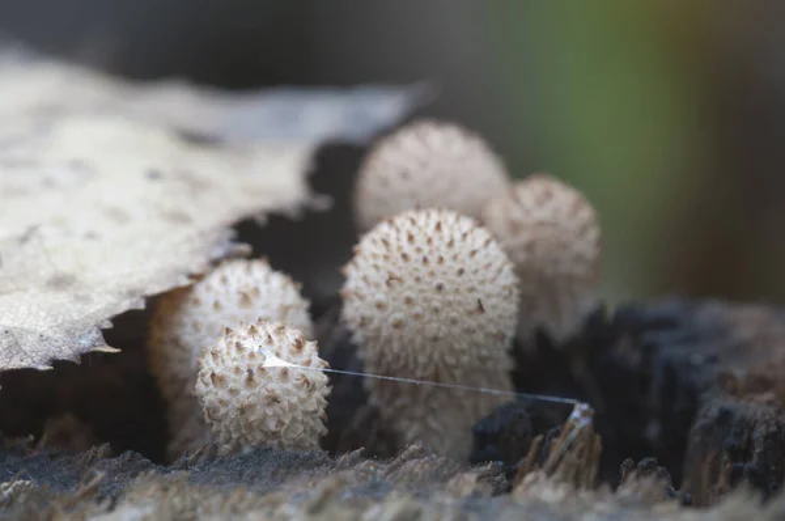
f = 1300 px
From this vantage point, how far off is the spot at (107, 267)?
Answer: 15.4 cm
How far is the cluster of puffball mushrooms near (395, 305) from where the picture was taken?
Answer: 15.2 cm
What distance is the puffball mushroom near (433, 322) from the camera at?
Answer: 15.2 cm
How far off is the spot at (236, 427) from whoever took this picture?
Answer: 14.2 cm
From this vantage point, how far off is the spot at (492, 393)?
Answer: 16.1 cm
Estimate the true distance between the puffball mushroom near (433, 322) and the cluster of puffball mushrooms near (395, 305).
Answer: 0.5 cm
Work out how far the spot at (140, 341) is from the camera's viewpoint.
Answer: 16.2 cm
